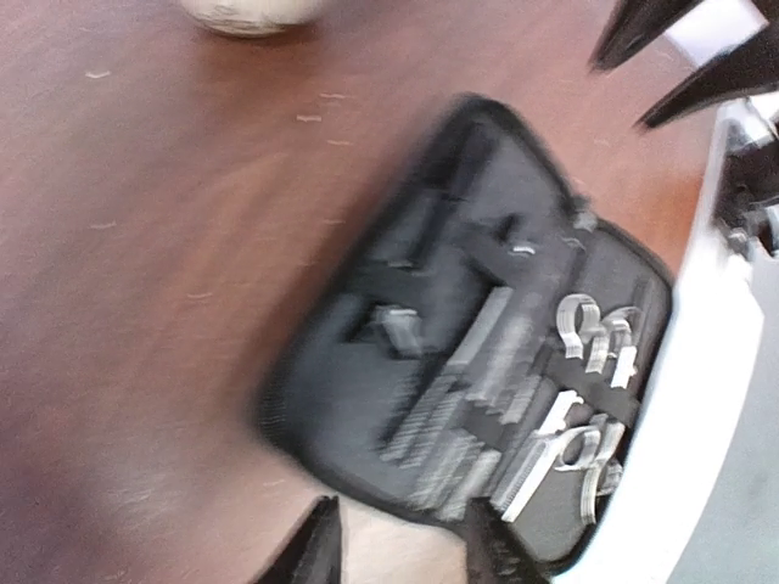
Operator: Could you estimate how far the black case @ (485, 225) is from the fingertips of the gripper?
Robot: around 158 millimetres
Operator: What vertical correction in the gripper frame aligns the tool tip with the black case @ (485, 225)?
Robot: up by 38 millimetres
